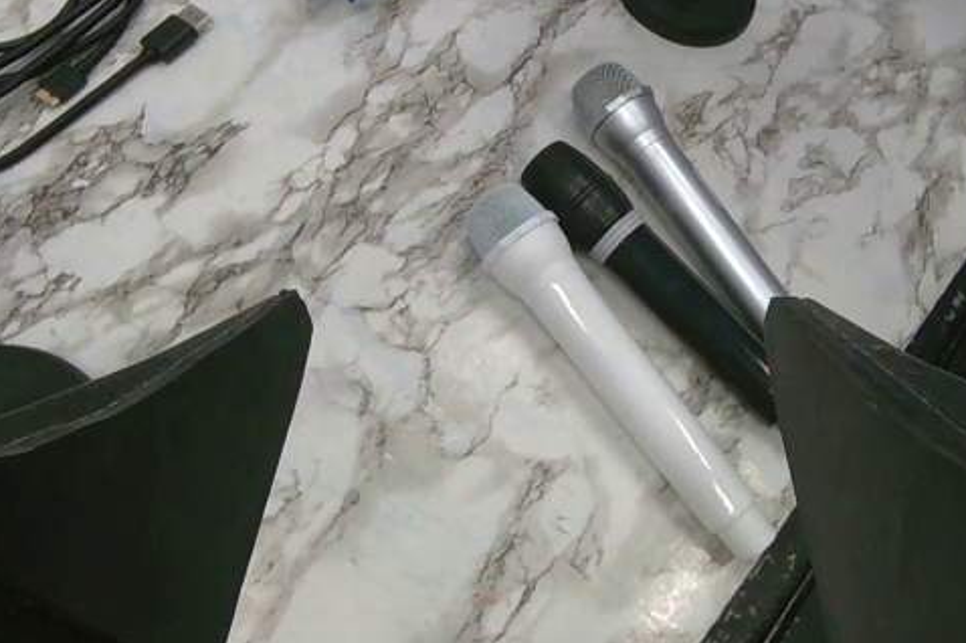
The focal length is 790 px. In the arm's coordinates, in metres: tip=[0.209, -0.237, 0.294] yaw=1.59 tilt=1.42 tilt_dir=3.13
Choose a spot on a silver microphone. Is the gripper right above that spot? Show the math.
Silver microphone: pixel (682, 201)
Where the gripper would land: (434, 550)
Error right in the image: about 0.127 m
Error up in the image: about 0.194 m
Image right, in the arm's axes = (cos(yaw), sin(yaw)) = (cos(1.59), sin(1.59)) = (-0.019, 1.000)
Image up, in the arm's axes = (-sin(yaw), cos(yaw)) = (-1.000, -0.019)
Move = error right * image right + error up * image up = 0.127 * (-0.019, 1.000) + 0.194 * (-1.000, -0.019) = (-0.196, 0.123) m
Goal = tip + move = (0.209, -0.237) + (-0.196, 0.123) = (0.013, -0.114) m
Length of the move = sqrt((-0.196)^2 + 0.123^2) = 0.231 m
Lined up (within 0.02 m)? 0.231 >= 0.02, so no
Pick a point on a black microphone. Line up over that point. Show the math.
Black microphone: pixel (651, 273)
Where the gripper would land: (434, 550)
Error right in the image: about 0.106 m
Error up in the image: about 0.144 m
Image right, in the arm's axes = (cos(yaw), sin(yaw)) = (cos(1.59), sin(1.59)) = (-0.019, 1.000)
Image up, in the arm's axes = (-sin(yaw), cos(yaw)) = (-1.000, -0.019)
Move = error right * image right + error up * image up = 0.106 * (-0.019, 1.000) + 0.144 * (-1.000, -0.019) = (-0.146, 0.103) m
Goal = tip + move = (0.209, -0.237) + (-0.146, 0.103) = (0.063, -0.134) m
Length of the move = sqrt((-0.146)^2 + 0.103^2) = 0.179 m
Lined up already (within 0.02 m)? 0.179 >= 0.02, so no
